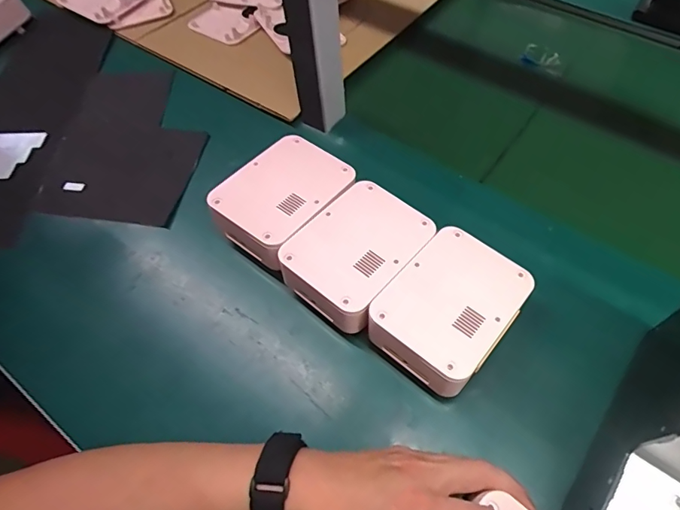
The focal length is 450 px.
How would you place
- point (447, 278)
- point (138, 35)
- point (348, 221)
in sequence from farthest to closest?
point (138, 35) > point (348, 221) > point (447, 278)

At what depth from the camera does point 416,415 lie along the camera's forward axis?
1.335ft

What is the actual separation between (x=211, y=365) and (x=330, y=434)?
0.126 m

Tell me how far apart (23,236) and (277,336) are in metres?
0.314

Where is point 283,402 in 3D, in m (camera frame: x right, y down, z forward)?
(-0.049, 0.130, 0.406)

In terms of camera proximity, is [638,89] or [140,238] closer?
[140,238]

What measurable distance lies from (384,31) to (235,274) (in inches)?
18.41

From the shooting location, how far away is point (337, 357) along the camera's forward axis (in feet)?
1.374

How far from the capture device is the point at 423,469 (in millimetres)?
314

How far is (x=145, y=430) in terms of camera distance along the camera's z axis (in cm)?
40.9

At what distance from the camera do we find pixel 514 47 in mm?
762

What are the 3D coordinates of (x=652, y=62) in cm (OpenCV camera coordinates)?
(50.8, -31.3, 70.4)

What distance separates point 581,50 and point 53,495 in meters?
0.904

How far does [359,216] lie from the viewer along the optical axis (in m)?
0.430

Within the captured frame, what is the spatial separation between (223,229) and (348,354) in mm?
178

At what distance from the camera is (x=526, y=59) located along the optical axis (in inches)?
24.92

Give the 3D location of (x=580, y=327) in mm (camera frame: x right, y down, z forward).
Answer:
(227, 69, 414)

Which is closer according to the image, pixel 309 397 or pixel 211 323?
pixel 309 397

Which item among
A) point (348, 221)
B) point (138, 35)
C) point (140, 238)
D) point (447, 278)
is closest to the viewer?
point (447, 278)

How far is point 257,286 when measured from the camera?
0.459 metres

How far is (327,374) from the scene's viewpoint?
1.358 ft

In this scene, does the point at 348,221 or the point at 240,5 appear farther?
the point at 240,5

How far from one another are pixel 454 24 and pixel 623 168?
1.175 feet
